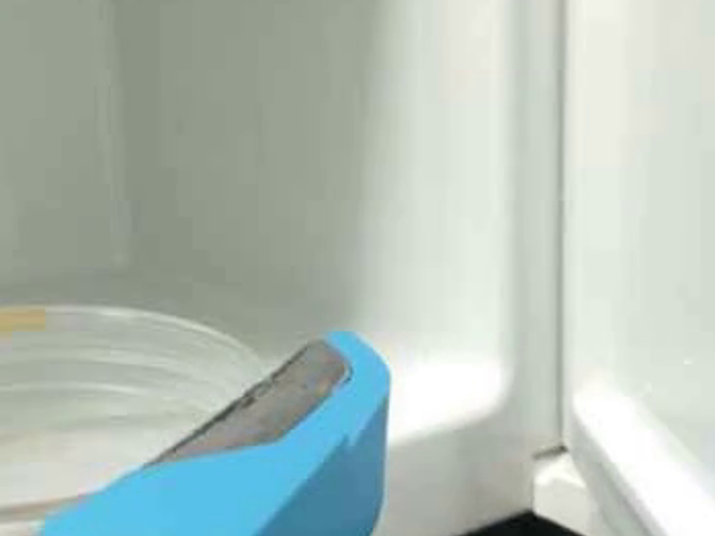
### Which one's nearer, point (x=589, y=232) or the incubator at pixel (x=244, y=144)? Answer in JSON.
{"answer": "point (x=589, y=232)"}

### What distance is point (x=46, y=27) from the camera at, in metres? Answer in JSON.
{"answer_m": 0.419}

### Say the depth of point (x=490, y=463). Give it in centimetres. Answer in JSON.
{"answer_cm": 24.5}

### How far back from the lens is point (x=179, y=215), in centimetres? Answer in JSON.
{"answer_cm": 41.3}

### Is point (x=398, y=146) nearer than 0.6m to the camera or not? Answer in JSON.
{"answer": true}

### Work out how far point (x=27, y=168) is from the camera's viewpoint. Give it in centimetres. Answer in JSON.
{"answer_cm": 42.8}

